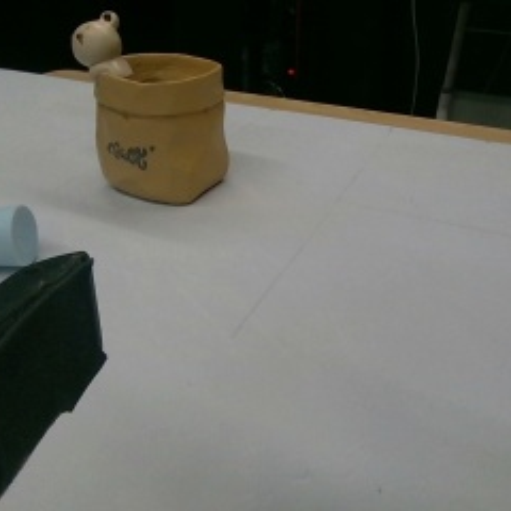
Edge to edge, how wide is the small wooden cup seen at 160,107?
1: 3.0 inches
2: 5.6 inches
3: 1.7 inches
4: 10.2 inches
1

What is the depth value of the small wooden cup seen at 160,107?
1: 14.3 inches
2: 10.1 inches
2

